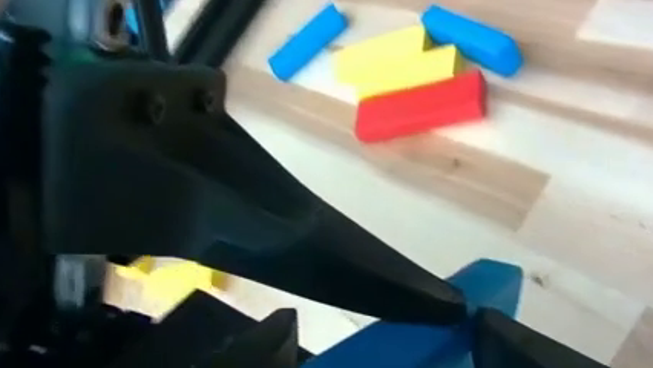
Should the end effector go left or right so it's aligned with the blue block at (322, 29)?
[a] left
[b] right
a

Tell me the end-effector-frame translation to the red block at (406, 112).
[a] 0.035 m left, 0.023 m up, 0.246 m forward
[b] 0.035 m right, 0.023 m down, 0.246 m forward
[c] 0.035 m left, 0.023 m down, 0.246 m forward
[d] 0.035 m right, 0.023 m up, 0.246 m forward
d

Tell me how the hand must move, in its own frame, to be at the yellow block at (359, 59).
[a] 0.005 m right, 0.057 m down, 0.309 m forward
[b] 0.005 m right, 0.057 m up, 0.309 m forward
b

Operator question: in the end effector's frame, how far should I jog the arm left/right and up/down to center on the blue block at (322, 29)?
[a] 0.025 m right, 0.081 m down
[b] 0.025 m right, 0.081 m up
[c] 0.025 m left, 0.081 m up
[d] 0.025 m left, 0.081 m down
c

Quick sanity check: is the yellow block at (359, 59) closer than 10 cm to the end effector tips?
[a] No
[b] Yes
a

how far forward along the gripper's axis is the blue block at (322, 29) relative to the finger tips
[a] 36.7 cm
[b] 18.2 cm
a

